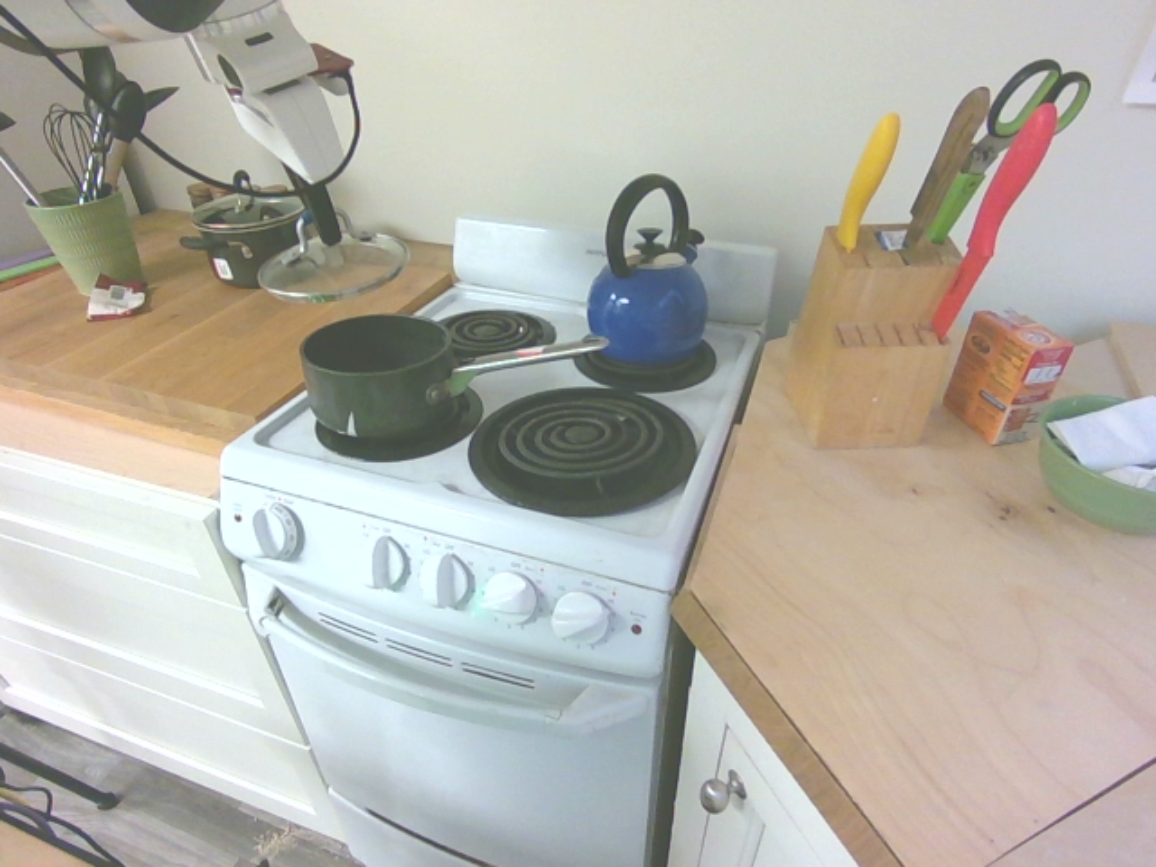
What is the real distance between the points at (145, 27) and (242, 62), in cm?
6.9
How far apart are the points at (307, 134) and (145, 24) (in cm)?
12.7
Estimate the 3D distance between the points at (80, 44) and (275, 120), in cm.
13.8
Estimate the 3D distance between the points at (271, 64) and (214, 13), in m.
0.073
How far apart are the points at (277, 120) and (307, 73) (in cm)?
4.9
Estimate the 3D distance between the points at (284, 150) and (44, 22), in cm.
17.7
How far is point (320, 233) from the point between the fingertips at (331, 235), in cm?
1.7
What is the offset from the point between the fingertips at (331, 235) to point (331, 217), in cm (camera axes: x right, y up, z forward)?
0.8, 1.2, -2.1
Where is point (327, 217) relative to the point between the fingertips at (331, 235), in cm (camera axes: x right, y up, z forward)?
0.5, 1.2, -2.4
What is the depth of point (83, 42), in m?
0.515
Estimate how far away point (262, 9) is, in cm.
56.8
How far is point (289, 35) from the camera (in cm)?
56.4
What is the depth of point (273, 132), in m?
0.617
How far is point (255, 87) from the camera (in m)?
0.555
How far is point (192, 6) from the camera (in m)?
0.492
